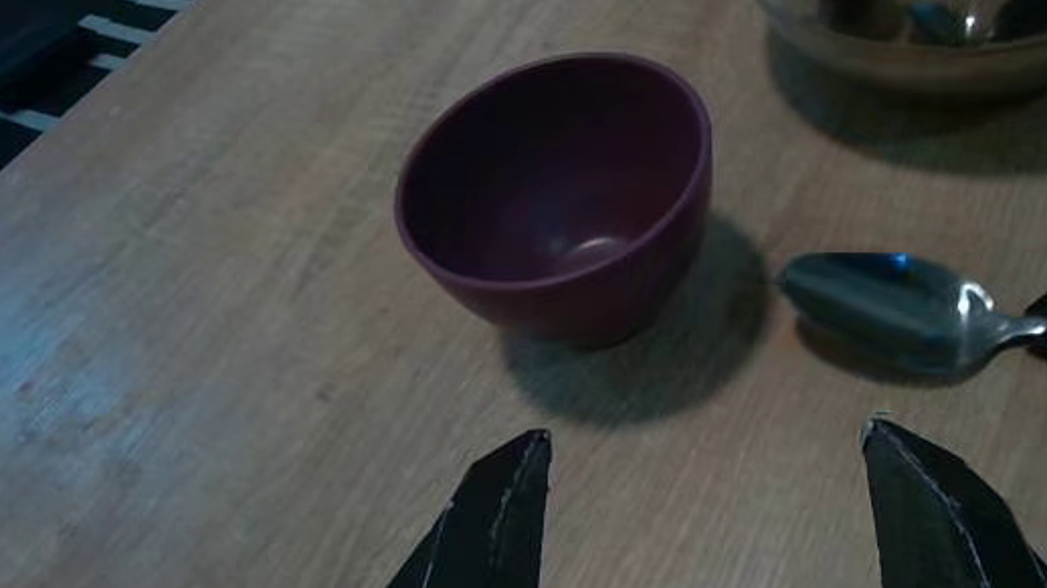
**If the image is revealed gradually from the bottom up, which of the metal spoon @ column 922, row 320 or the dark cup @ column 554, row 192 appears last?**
The dark cup.

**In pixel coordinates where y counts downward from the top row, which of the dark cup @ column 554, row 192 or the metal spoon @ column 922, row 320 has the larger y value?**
The metal spoon.

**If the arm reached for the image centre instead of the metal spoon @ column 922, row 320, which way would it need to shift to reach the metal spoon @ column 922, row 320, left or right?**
Right.

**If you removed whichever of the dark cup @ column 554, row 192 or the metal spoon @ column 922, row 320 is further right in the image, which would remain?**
The dark cup.

